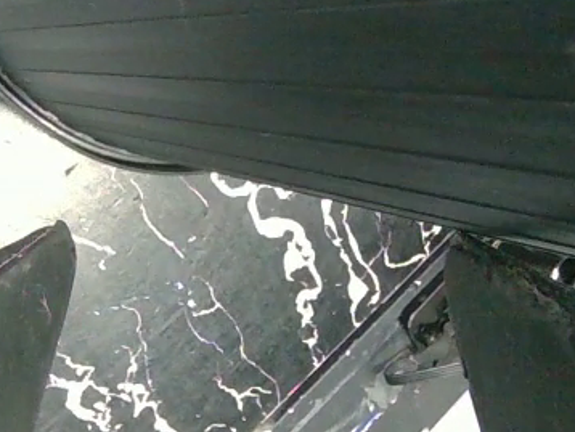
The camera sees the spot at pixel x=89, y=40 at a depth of 0.183 m.
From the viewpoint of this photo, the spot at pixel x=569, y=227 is 0.117 m away.
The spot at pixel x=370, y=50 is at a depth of 0.116 m.
